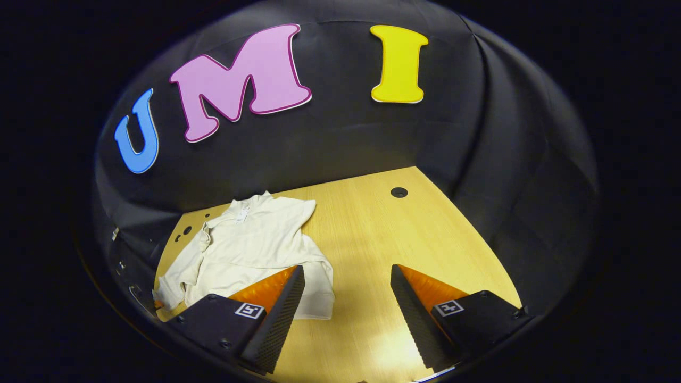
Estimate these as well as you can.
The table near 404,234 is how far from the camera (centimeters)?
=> approx. 37.5 centimeters
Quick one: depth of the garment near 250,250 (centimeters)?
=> approx. 38.9 centimeters
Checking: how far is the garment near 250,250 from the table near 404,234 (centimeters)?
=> approx. 39.6 centimeters
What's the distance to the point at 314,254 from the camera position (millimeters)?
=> approx. 363 millimeters
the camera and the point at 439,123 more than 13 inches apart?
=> yes
